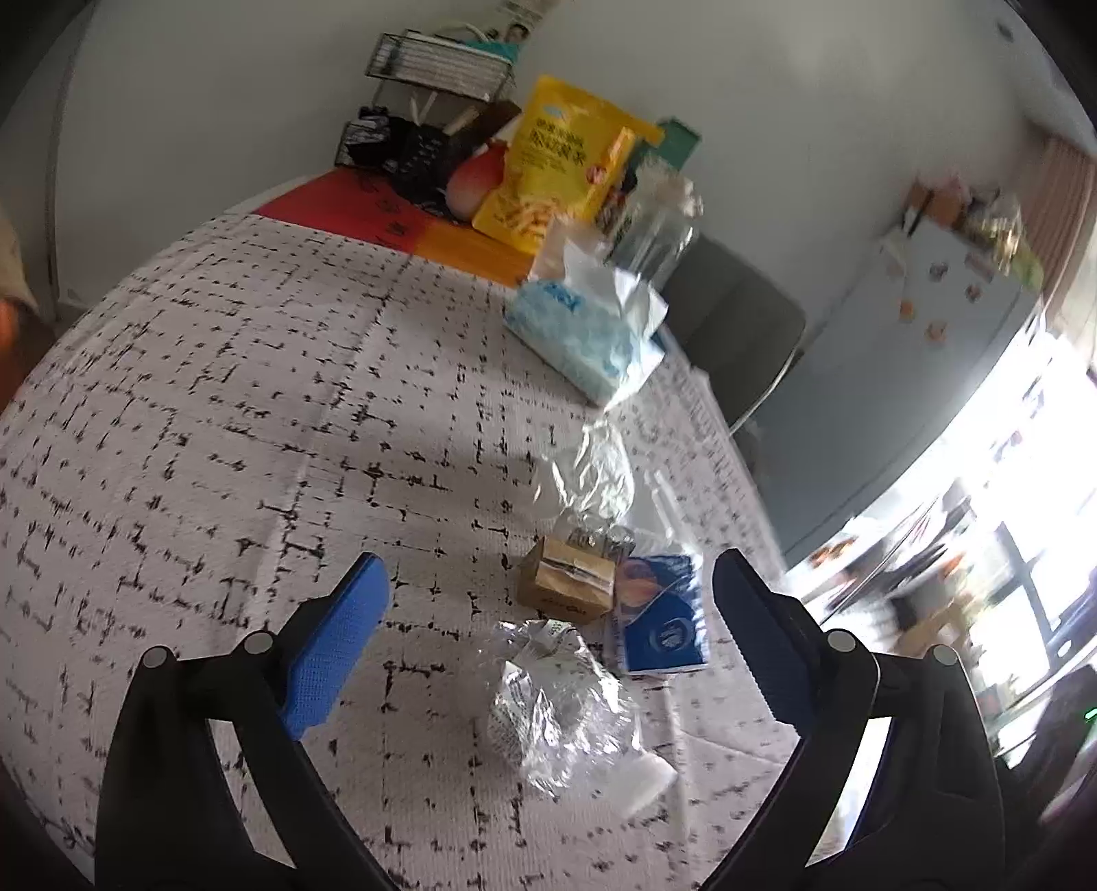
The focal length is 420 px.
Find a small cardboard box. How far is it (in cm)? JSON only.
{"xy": [565, 582], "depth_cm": 21.2}
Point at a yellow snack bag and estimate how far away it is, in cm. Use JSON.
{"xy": [573, 143], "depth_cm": 52.9}
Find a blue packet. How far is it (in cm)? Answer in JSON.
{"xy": [660, 632], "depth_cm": 21.6}
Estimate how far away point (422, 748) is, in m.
0.143
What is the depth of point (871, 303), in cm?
93.6
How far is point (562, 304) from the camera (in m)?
0.387
